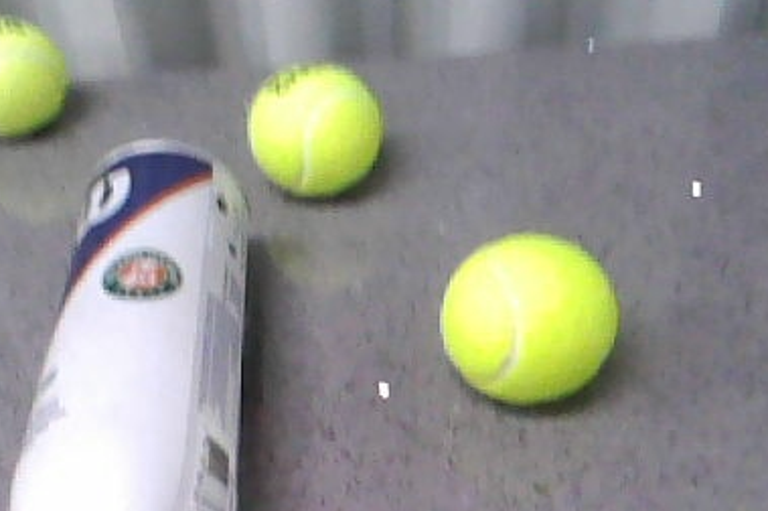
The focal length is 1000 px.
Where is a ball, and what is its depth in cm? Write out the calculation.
Position in the image: (529, 307)
Edges: (440, 319), (617, 319)
Apparent size = 617 − 440 = 177 px
Real size ≈ 6.6 cm
Depth = focal length × real size ÷ apparent size = 1000 × 6.6 ÷ 177 = 37.3 cm
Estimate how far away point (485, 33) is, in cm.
63.9
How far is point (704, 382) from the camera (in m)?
0.401
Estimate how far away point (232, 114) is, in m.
0.592
